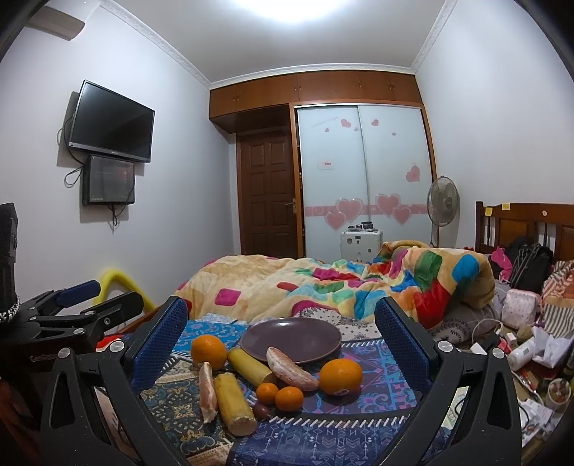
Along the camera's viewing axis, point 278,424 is 0.20 meters out.
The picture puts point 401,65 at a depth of 1.69 meters.
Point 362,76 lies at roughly 1.89 meters from the camera.
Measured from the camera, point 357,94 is 1.94 meters away.
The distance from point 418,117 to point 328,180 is 1.33 meters.
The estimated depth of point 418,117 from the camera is 1.83 meters.
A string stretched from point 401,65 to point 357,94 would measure 0.78 meters.
